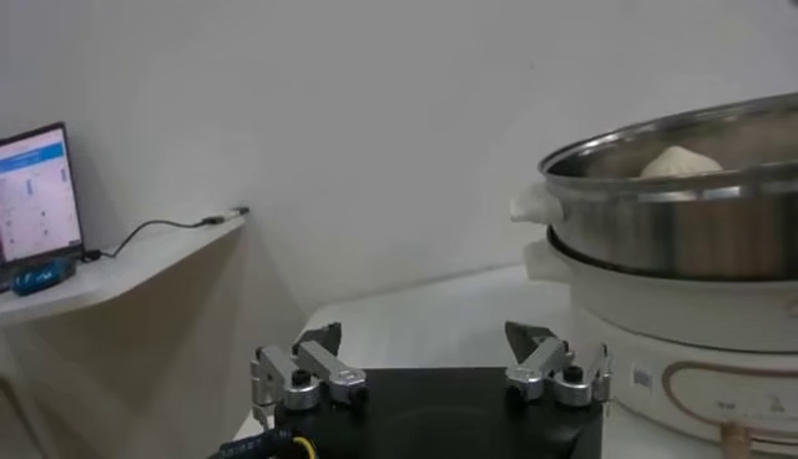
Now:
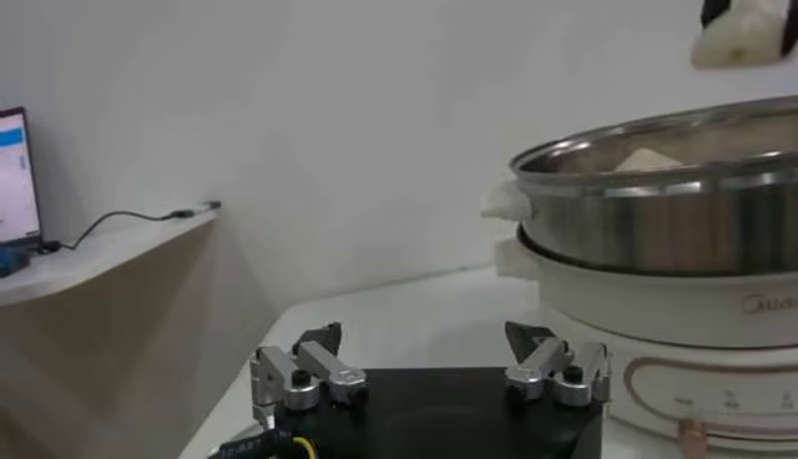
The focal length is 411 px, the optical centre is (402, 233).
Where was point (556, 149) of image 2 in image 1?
[586, 148]
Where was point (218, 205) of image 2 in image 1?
[246, 210]
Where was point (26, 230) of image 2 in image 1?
[69, 239]
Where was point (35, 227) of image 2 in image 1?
[77, 237]
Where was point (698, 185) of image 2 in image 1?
[738, 189]
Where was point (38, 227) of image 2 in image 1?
[79, 236]
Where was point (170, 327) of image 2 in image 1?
[203, 329]
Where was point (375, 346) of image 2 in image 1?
[405, 347]
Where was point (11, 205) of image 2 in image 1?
[55, 216]
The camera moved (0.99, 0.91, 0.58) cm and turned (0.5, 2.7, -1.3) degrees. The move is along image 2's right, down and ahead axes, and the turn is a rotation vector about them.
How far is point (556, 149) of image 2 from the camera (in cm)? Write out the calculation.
In image 1: (586, 148)
Lens distortion: small
Corrected for the turn = (586, 148) rotated by (-0.5, -2.7, 1.3) degrees = (565, 157)
Shift in x = 565 - 556 = 9 px, too small to triangulate
Depth ≈ 47.0 cm
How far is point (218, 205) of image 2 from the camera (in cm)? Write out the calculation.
In image 1: (246, 210)
Lens distortion: small
Corrected for the turn = (246, 210) rotated by (-0.5, -2.7, 1.3) degrees = (224, 209)
Shift in x = 224 - 218 = 6 px, too small to triangulate
Depth ≈ 72.3 cm
